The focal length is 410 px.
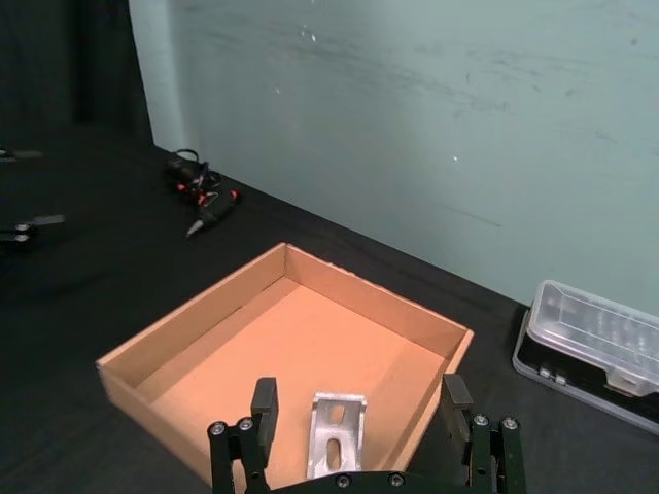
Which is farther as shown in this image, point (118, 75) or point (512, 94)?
point (118, 75)

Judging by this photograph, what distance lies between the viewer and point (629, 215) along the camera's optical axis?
56.9 cm

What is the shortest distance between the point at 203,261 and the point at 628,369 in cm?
39.5

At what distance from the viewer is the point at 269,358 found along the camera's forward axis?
0.335 metres

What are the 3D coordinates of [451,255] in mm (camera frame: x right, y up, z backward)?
(232, -15, -765)

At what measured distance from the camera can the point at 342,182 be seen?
0.844m

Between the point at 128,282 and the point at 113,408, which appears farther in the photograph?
the point at 128,282

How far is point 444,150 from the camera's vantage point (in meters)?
0.689

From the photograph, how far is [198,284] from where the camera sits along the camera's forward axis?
40.7cm

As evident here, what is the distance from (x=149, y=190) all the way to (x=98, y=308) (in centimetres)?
23.7

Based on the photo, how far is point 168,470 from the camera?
0.832 feet

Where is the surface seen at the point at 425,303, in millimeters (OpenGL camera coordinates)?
(100, -57, -420)

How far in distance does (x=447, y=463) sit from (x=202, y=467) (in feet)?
0.534

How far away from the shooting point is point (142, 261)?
427 millimetres

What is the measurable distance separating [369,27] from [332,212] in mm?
371

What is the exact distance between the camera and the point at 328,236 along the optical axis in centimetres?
50.5

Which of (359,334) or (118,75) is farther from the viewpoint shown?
(118,75)
